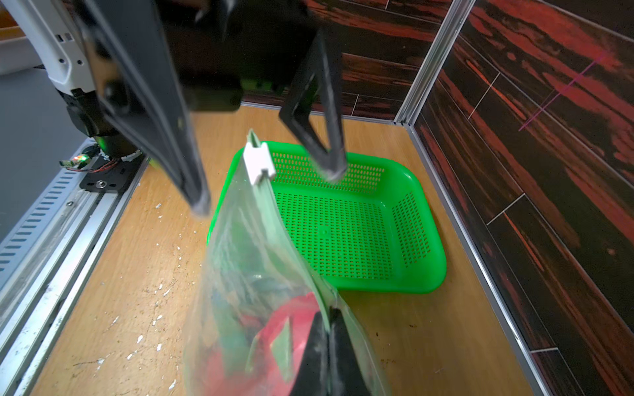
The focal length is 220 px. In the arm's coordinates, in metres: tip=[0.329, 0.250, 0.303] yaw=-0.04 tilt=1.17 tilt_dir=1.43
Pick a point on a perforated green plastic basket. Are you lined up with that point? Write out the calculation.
Perforated green plastic basket: at (360, 224)
Spot straight below the gripper: (322, 322)
Offset right in the picture ≈ 0.152 m
Offset up in the picture ≈ 0.249 m
Picture right, in the arm's axes = (cos(yaw), sin(yaw)) = (cos(-0.04), sin(-0.04)) = (0.999, -0.040)
Picture up, in the arm's axes = (-sin(yaw), cos(yaw)) = (0.040, 0.999)
Move = offset right × picture right + offset up × picture up = 0.152 × (0.999, -0.040) + 0.249 × (0.040, 0.999) = (0.162, 0.243) m
New position = tip + move = (0.329, 0.250) + (0.162, 0.243) = (0.491, 0.493) m
Distance to move = √(0.162² + 0.243²) = 0.292 m
Lined up (within 0.02 m)? 0.292 ≥ 0.02, so no
